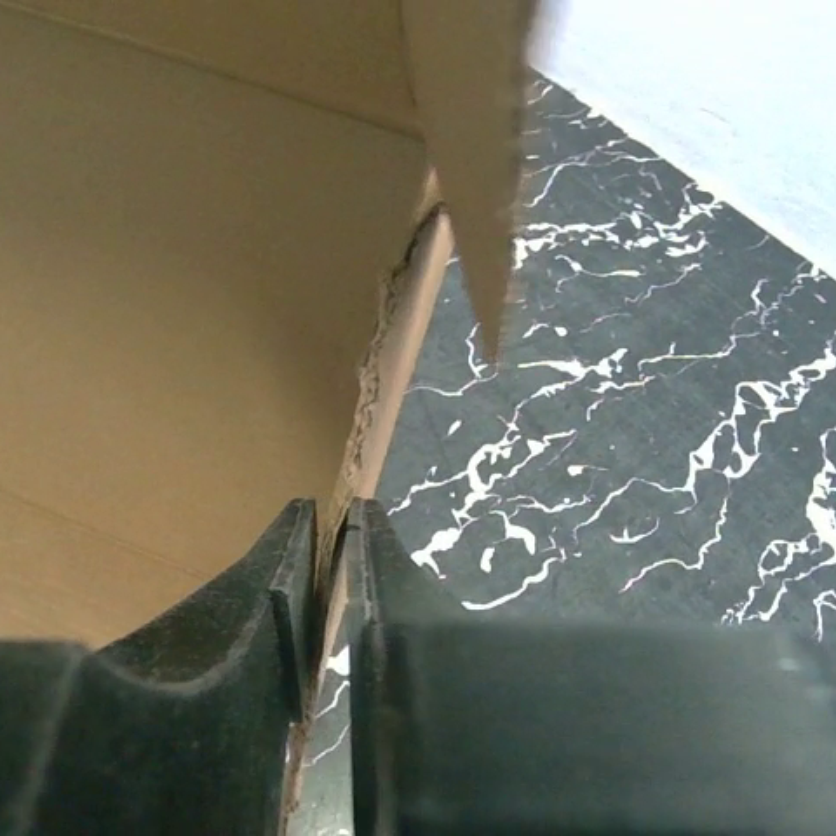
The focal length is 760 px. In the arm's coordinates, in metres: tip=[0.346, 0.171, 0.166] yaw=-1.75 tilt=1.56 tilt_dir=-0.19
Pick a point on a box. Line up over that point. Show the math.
Box: at (56, 349)
Going straight down, the gripper lands at: (282, 744)
Error right in the image ≈ -0.086 m
Error up in the image ≈ 0.101 m
Image right, in the arm's axes = (cos(yaw), sin(yaw)) = (cos(-1.75), sin(-1.75)) = (-0.178, -0.984)
Image up, in the arm's axes = (-sin(yaw), cos(yaw)) = (0.984, -0.178)
Move = error right × image right + error up × image up = -0.086 × (-0.178, -0.984) + 0.101 × (0.984, -0.178) = (0.115, 0.067) m
Goal = tip + move = (0.346, 0.171) + (0.115, 0.067) = (0.461, 0.238) m
Distance to move = √(0.115² + 0.067²) = 0.133 m
Already lined up (within 0.02 m)? 0.133 ≥ 0.02, so no
